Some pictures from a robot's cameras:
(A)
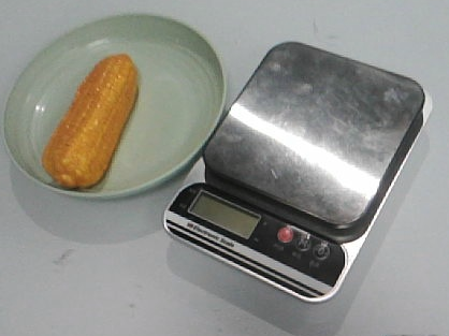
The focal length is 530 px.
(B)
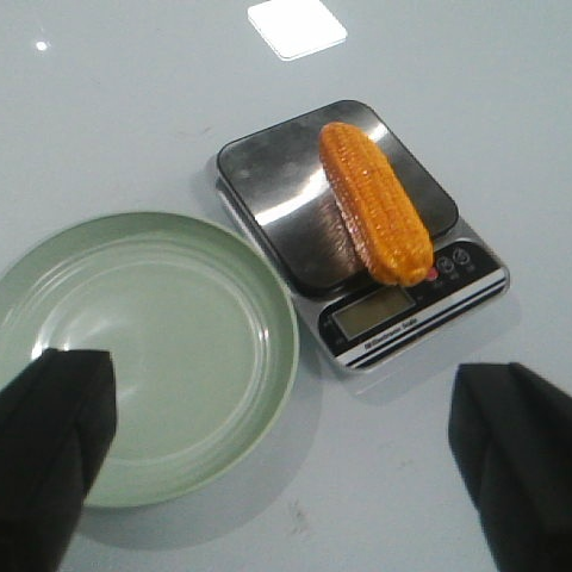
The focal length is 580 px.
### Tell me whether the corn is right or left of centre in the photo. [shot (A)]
left

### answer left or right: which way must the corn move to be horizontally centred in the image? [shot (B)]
left

